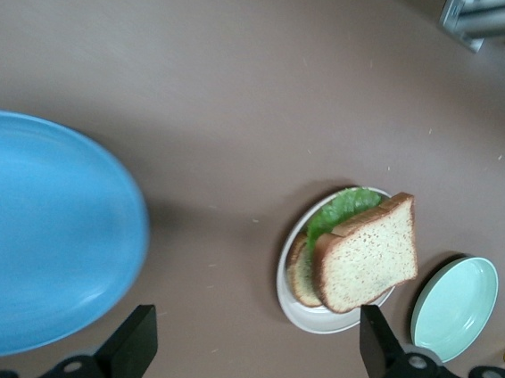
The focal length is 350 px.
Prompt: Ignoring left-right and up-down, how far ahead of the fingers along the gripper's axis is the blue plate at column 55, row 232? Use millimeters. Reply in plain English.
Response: Only counting the approach direction, the blue plate at column 55, row 232 is forward of the fingertip plane by 131 mm.

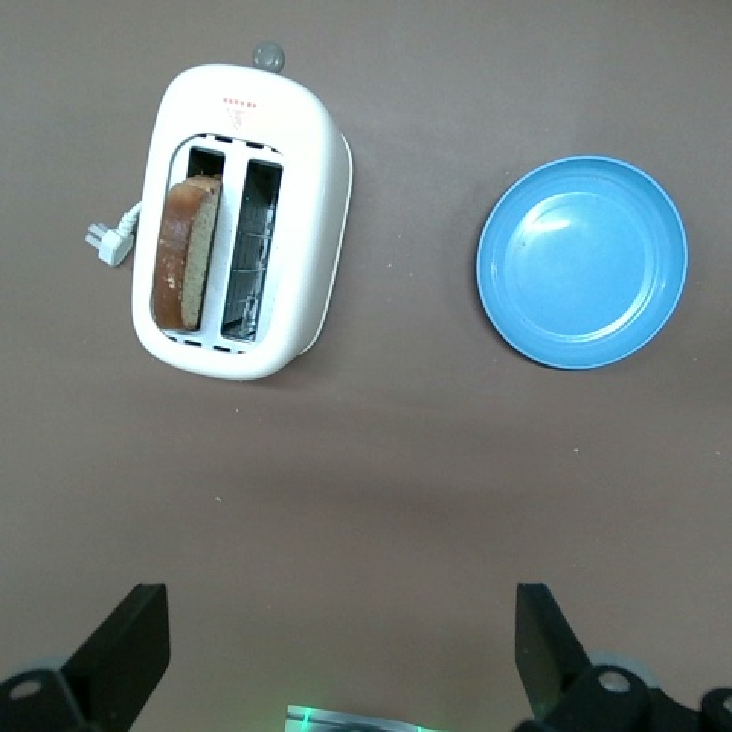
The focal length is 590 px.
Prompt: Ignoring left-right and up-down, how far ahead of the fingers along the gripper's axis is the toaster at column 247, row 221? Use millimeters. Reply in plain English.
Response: Only counting the approach direction, the toaster at column 247, row 221 is forward of the fingertip plane by 291 mm.

